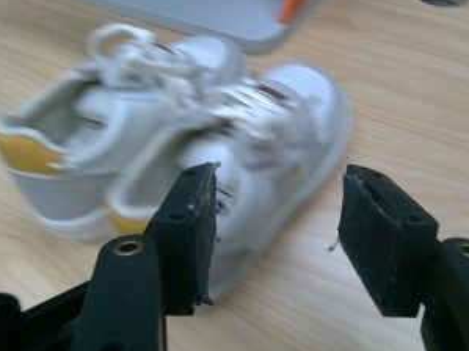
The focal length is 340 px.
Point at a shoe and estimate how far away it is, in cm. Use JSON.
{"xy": [91, 121], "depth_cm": 19.3}
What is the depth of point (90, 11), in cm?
32.8
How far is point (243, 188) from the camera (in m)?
0.131
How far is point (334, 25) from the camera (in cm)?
28.8
